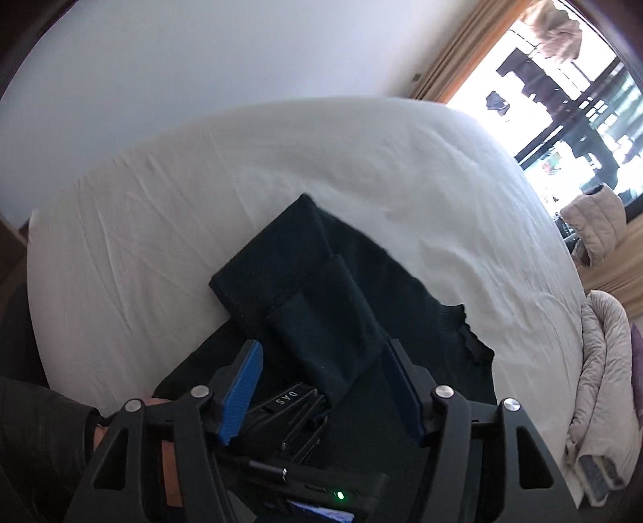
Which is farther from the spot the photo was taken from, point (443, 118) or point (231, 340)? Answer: point (443, 118)
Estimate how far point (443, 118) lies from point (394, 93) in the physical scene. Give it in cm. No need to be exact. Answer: It's about 148cm.
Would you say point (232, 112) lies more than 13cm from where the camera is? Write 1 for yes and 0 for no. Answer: 1
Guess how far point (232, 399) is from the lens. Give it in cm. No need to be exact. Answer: Approximately 7cm.
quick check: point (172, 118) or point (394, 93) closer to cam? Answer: The nearer one is point (172, 118).
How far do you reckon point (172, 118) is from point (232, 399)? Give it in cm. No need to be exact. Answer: About 130cm.
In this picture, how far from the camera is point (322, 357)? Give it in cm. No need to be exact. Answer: I'd estimate 22cm.
